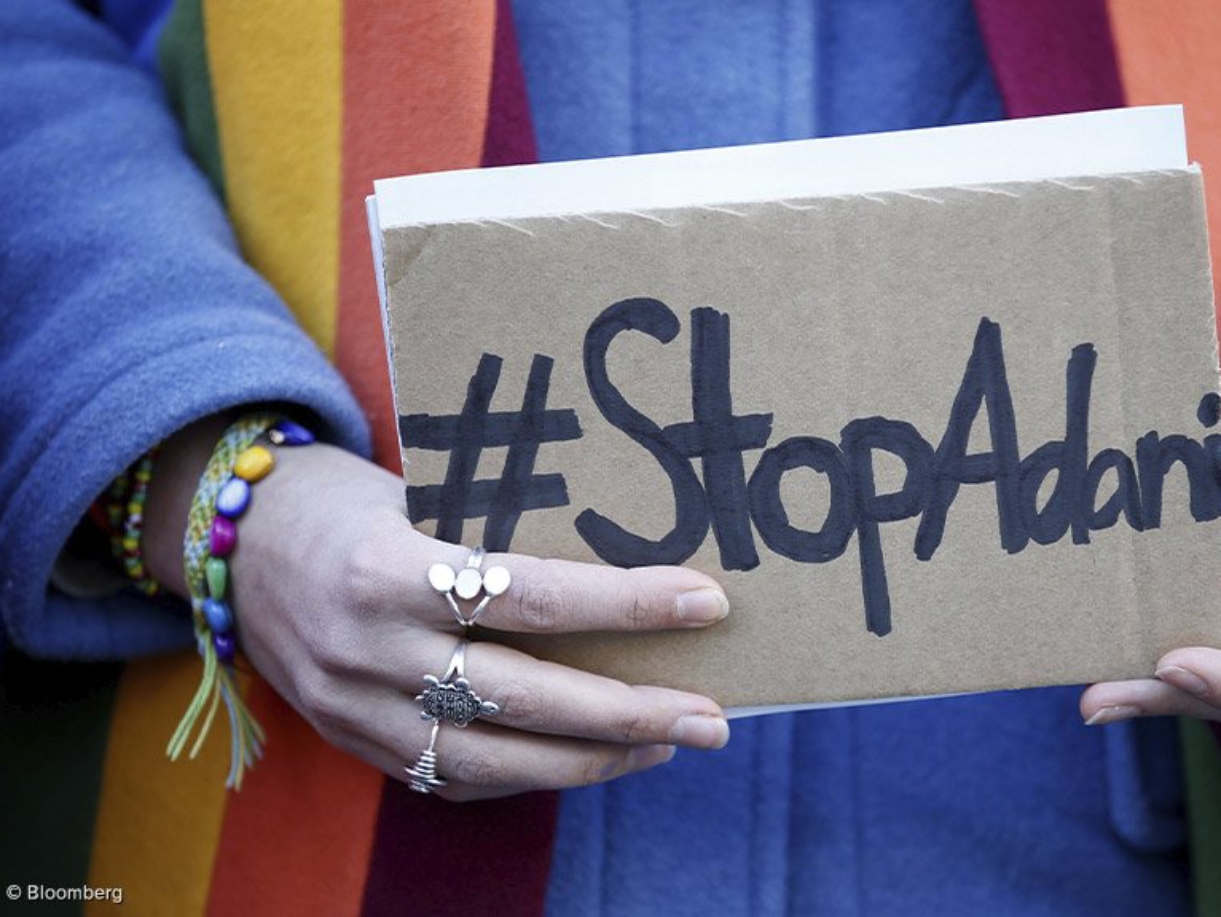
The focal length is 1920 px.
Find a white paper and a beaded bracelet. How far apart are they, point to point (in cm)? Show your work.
White paper: pixel (800, 171), depth ~ 50.7 cm
Beaded bracelet: pixel (214, 581), depth ~ 55.4 cm
Offset across the image ~ 20.2 cm
Depth offset = 55.4 - 50.7 = 4.7 cm
Total distance = sqrt(offset across the image**2 + depth offset**2) = sqrt(20.2**2 + 4.7**2) = 20.7 cm
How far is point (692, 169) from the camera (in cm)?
50.7
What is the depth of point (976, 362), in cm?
51.6
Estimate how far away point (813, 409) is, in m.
0.52
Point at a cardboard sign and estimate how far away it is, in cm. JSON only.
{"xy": [832, 396], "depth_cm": 51.5}
